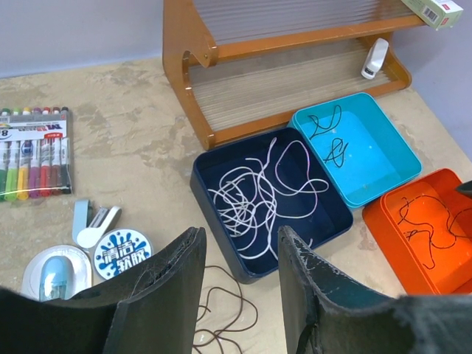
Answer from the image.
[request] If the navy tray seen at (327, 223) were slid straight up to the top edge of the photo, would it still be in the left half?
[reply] no
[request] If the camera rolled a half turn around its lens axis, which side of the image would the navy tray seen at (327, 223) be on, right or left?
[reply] left
